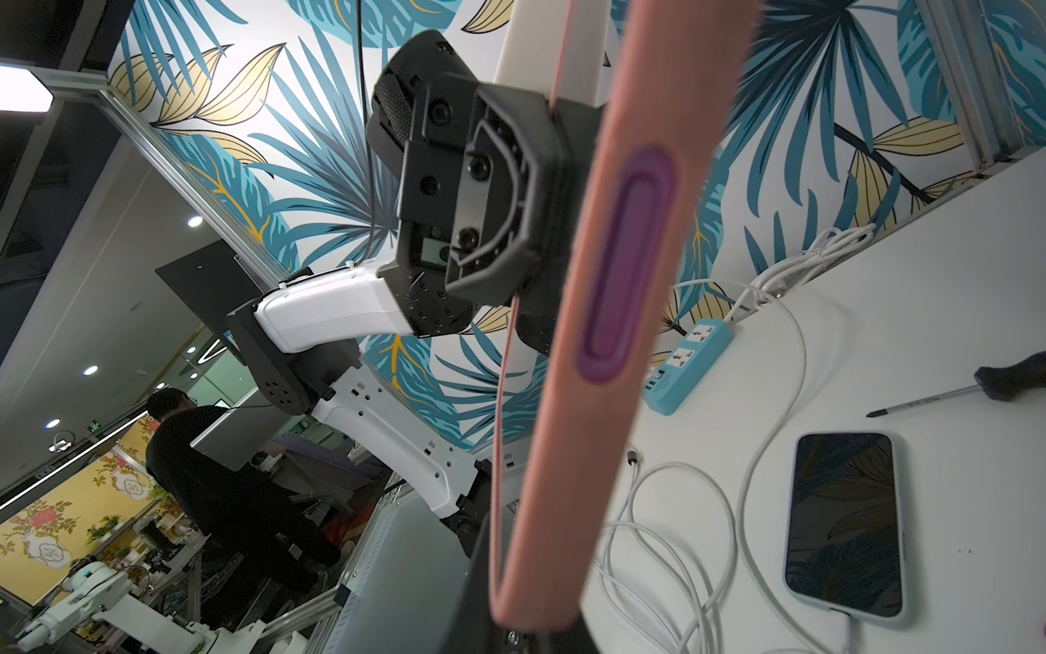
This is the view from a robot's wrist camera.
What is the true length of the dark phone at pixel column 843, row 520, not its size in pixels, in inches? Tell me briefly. close to 5.6 inches
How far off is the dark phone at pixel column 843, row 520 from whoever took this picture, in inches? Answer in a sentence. It's roughly 11.9 inches from the lens.
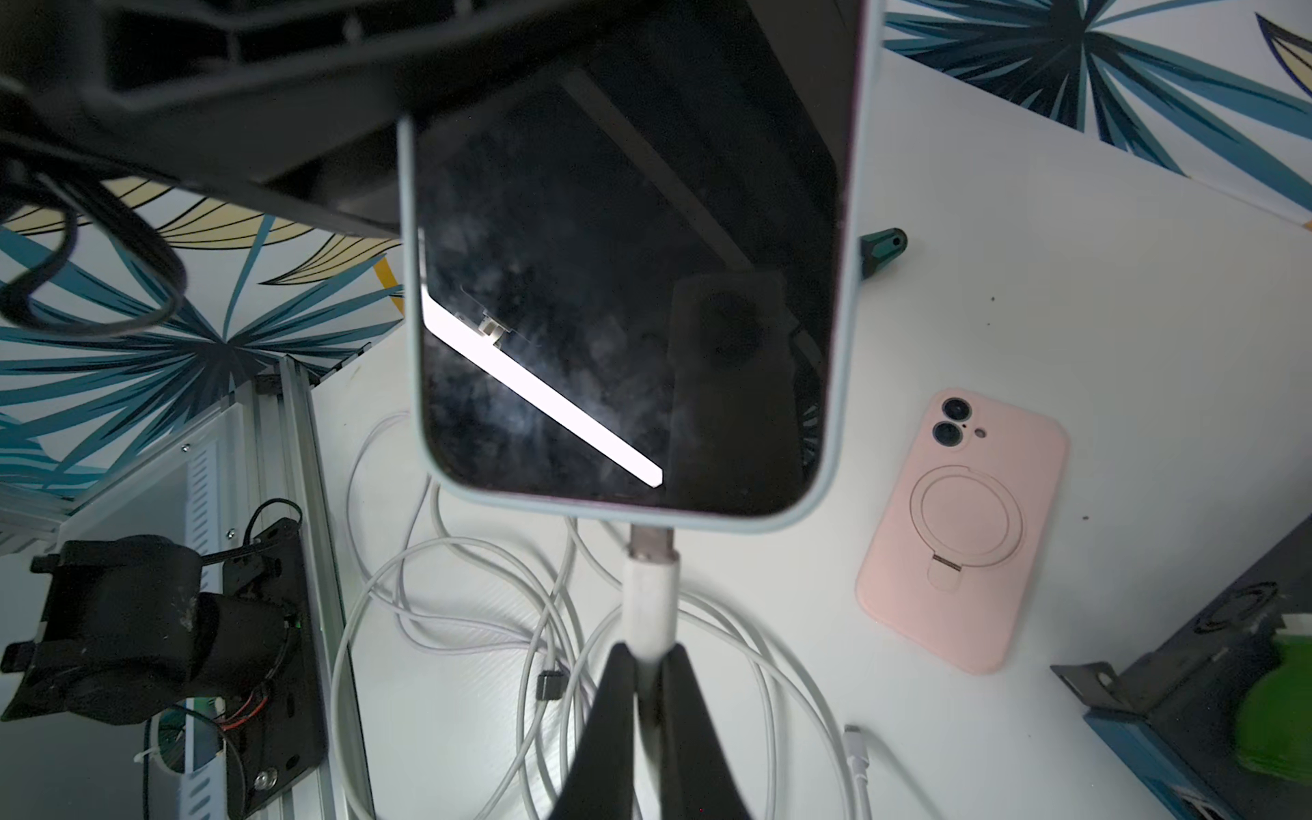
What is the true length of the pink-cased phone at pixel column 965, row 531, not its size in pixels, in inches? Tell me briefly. close to 6.1 inches
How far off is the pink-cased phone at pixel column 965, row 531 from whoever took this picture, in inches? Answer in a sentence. It's roughly 10.7 inches from the lens.
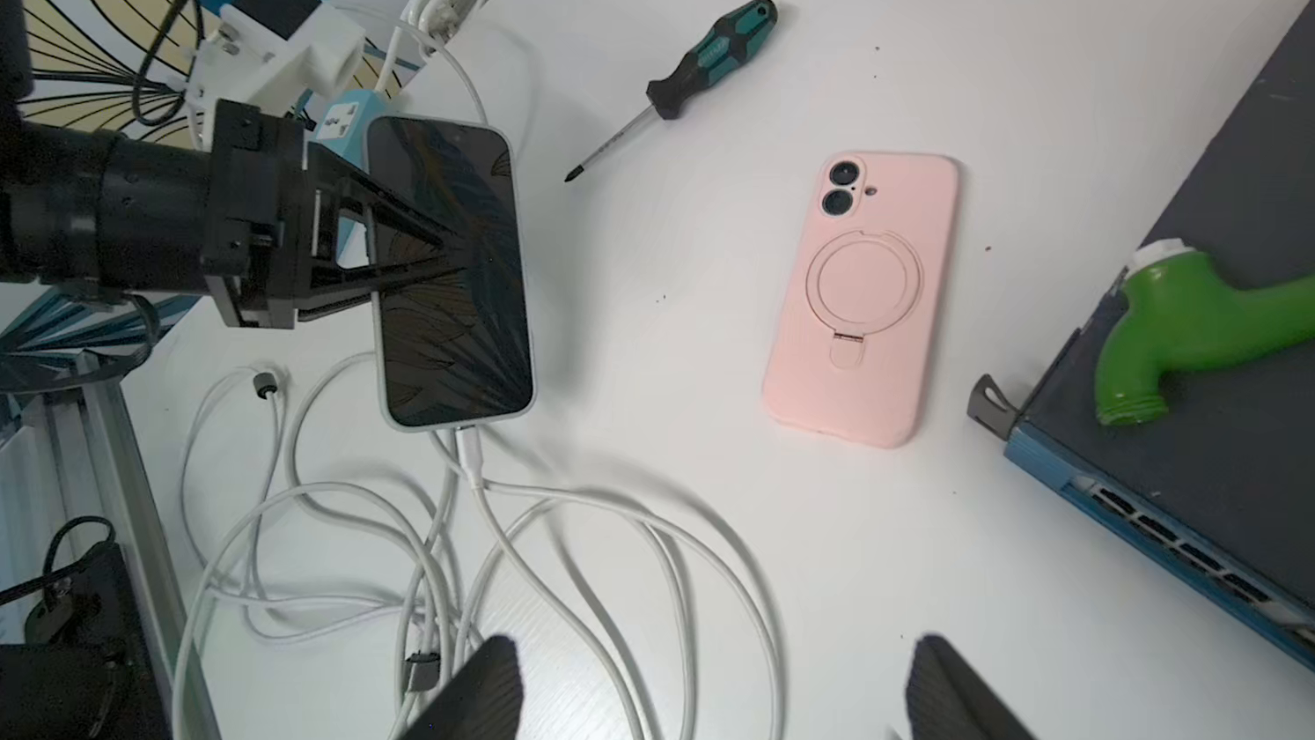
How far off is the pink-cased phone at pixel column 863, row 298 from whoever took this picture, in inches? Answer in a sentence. It's roughly 12.0 inches from the lens.
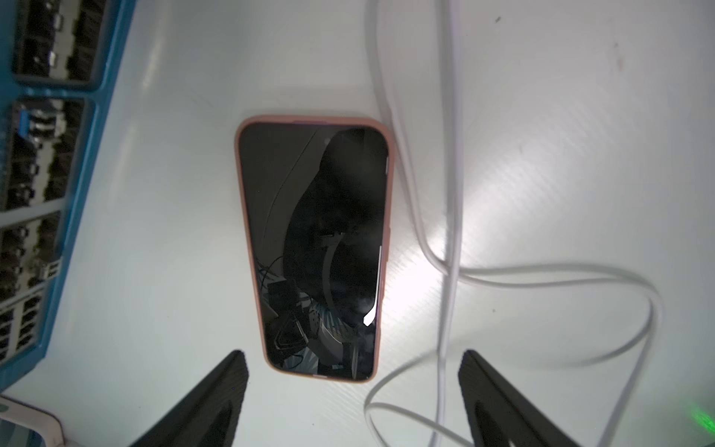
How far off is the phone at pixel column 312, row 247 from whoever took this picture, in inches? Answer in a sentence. It's roughly 5.5 inches from the lens.
